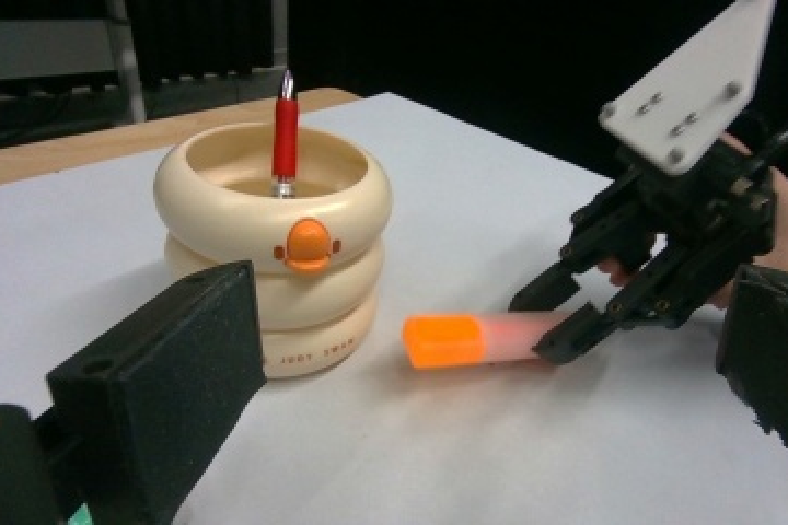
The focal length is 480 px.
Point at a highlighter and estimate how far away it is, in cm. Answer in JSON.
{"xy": [473, 337], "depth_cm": 23.6}
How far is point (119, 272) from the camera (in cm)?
27.5
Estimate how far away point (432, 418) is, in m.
0.236
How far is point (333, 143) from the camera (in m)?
0.246
